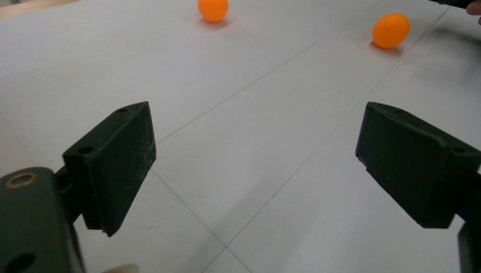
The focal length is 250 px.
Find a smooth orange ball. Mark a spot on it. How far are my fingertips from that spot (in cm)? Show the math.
Where the fingertips would meet: at (251, 125), depth ≈ 10.8 cm
Smooth orange ball: at (391, 27), depth ≈ 29.1 cm
Forward = object depth - fingertip depth = 29.1 - 10.8 = 18.3 cm
Right of the fingertips ≈ 17.6 cm
Down from the fingertips ≈ -12.5 cm
Total distance = sqrt(forward^2 + right^2 + down^2) = sqrt(18.3^2 + 17.6^2 + (-12.5)^2) = 28.3 cm
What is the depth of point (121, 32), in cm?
29.8
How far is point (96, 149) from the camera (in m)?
0.07
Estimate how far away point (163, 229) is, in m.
0.14
